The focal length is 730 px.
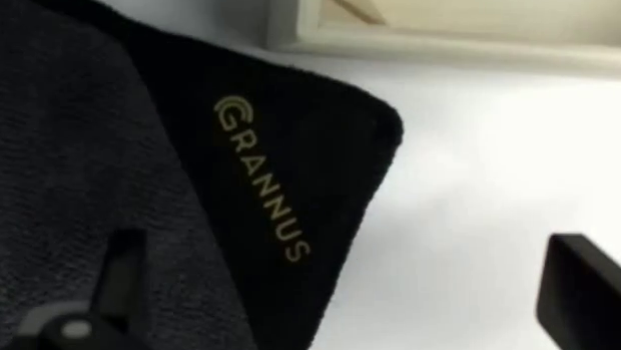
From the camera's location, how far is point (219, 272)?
0.218 m

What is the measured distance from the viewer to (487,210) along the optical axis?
0.763ft

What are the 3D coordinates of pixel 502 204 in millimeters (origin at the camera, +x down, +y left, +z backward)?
(9, -57, -233)

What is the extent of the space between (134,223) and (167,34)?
2.19 inches

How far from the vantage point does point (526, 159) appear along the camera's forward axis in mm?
233

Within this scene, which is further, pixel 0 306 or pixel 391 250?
pixel 391 250

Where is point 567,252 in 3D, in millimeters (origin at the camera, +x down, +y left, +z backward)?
(15, -50, -156)

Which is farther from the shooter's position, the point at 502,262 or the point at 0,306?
the point at 502,262

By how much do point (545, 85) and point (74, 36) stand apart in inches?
5.45

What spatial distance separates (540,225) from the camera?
0.236m

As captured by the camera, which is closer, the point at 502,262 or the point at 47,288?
the point at 47,288

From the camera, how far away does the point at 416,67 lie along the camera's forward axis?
0.222 meters

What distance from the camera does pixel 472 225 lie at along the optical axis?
0.763 feet

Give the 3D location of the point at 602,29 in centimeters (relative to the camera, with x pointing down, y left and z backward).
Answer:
(-4.1, -8.2, -22.4)

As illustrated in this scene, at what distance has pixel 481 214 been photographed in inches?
9.15

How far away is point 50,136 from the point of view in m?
0.204

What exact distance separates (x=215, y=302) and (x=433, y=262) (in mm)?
67

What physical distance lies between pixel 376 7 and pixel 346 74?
0.82 inches

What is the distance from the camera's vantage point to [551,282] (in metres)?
0.164

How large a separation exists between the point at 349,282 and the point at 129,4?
10.5cm
